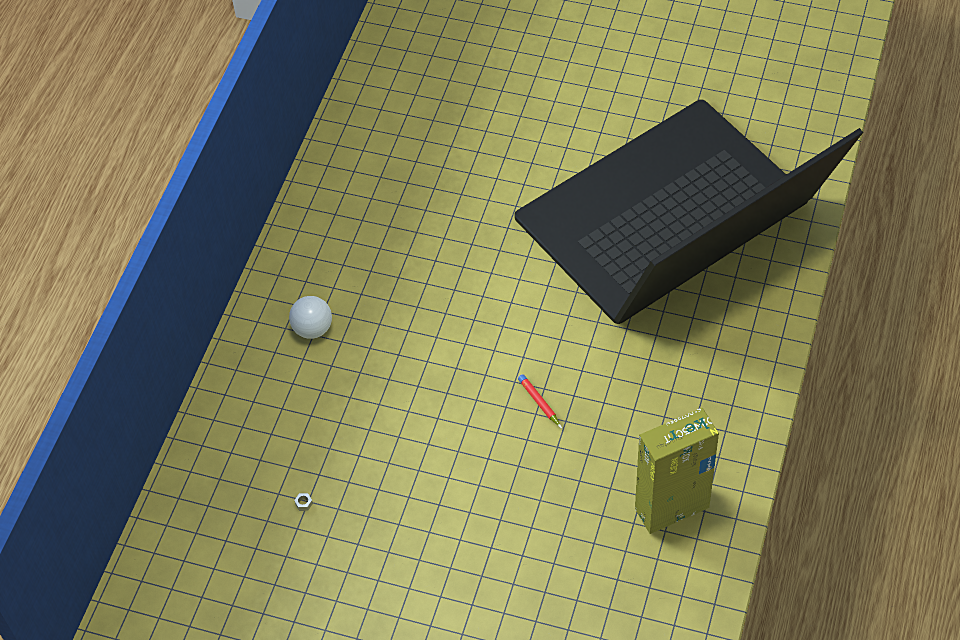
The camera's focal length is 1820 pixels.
Depth reading at the laptop at (667,207)? Round it.
Answer: 2.5 m.
What's the depth to the pen at (538,399)? Round it.
Answer: 2.4 m or so.
what depth is the ball at (310,317) at
Round it.
Answer: Somewhere near 2.4 m.
What's the depth to the box at (675,470)? Round it.
Answer: 2.1 m.
How much is the distance from the point at (920,65) to the ball at (310,317)? Round it.
Answer: It comes to 1.8 m.
Looking at this photo, is the point at (511,226) or the point at (641,440) farther from where the picture was taken?
Answer: The point at (511,226) is farther.
What's the depth to the point at (604,167)? Round it.
Answer: Approximately 2.6 m.
